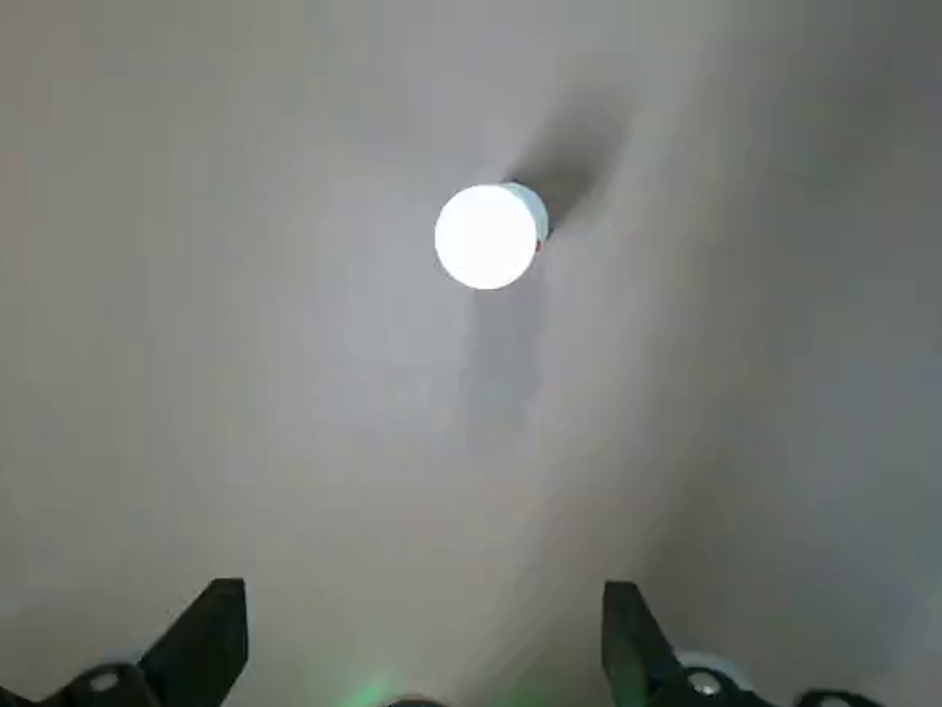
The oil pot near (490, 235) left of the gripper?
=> nope
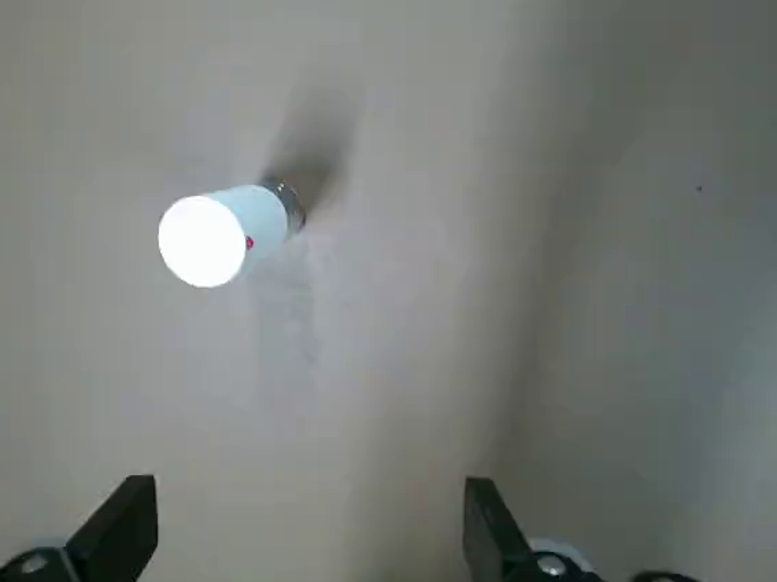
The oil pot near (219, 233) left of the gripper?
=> yep
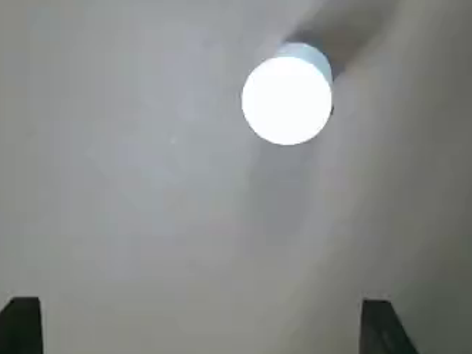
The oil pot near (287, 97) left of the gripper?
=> nope
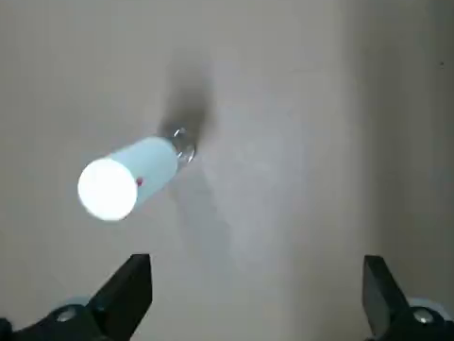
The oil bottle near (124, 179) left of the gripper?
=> yep
